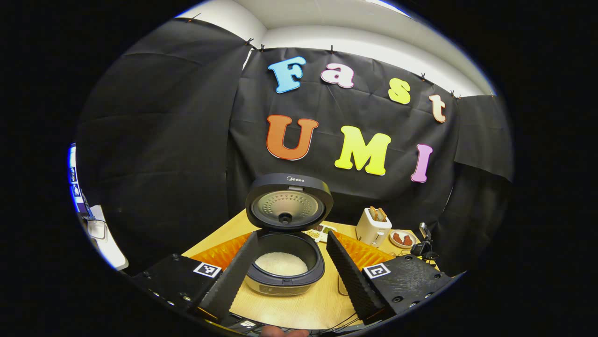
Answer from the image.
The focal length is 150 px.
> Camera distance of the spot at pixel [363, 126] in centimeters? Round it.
79
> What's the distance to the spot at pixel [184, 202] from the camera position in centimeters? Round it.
68
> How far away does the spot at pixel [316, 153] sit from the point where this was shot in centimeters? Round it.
85
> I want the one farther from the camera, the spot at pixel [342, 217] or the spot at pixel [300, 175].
spot at pixel [342, 217]
